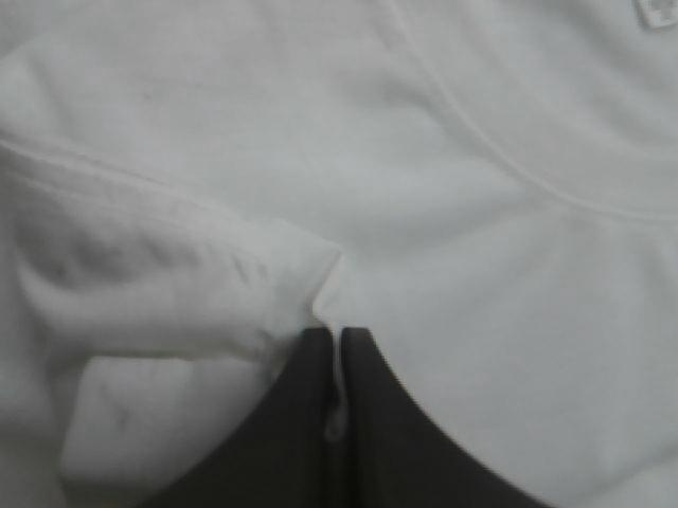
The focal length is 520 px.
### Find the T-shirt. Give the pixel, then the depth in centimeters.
(445,170), 14.5 centimeters

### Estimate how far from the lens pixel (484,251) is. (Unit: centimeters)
14.9 centimeters.

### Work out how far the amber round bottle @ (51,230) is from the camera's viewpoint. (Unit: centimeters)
No amber round bottle in view, so I can't say.

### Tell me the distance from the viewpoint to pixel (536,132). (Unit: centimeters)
15.1 centimeters.

